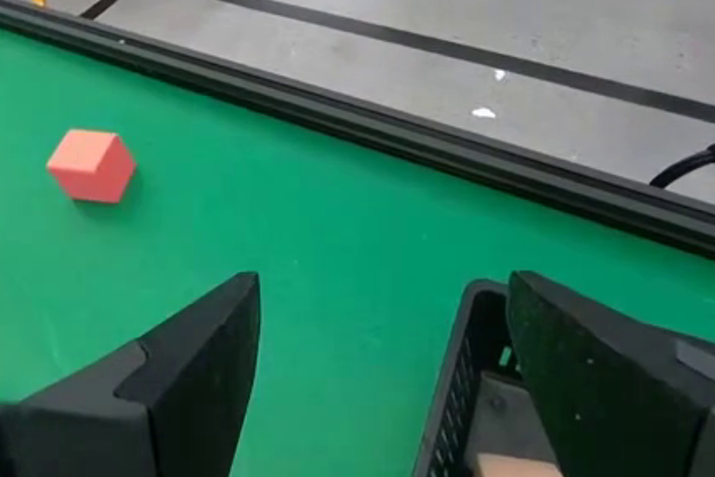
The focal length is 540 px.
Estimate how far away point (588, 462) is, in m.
0.077
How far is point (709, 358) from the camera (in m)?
0.068
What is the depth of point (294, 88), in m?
0.336
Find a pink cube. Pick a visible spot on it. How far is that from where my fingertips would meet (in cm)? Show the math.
Where the fingertips would meet: at (382, 292), depth ≈ 10.9 cm
Pink cube: at (89, 163), depth ≈ 29.0 cm
Ahead = object depth − fingertip depth = 29.0 − 10.9 = 18.1 cm
Right of the fingertips ≈ -13.9 cm
Down from the fingertips ≈ -3.8 cm
Distance = √(ahead² + right² + down²) = √(18.1² + (-13.9)² + (-3.8)²) = 23.1 cm
